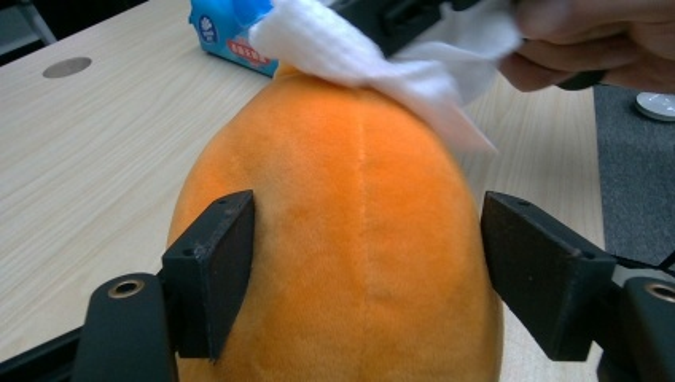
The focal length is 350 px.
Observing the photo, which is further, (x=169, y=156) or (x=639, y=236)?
(x=639, y=236)

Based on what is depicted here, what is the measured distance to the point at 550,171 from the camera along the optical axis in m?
0.23

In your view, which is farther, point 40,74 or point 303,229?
point 40,74

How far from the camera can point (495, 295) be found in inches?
3.48

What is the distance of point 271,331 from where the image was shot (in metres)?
0.07

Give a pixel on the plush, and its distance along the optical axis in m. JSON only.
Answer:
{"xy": [351, 239], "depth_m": 0.080}

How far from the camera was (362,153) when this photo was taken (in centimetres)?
8.7

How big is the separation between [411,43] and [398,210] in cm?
6.2

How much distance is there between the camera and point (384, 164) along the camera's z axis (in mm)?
87

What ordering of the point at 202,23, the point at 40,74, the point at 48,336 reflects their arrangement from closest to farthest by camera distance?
the point at 48,336, the point at 202,23, the point at 40,74

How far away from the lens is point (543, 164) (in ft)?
0.75

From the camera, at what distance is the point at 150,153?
0.875 feet

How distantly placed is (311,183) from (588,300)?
62 millimetres

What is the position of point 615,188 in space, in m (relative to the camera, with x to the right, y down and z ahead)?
(0.831, -0.008, 1.025)

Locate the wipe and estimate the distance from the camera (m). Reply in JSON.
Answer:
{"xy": [374, 54], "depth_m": 0.108}

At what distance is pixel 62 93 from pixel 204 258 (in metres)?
0.39

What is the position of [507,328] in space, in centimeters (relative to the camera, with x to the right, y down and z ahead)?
(7.8, 6.3, 15.8)

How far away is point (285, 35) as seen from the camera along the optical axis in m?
0.10

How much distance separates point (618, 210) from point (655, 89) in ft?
3.39
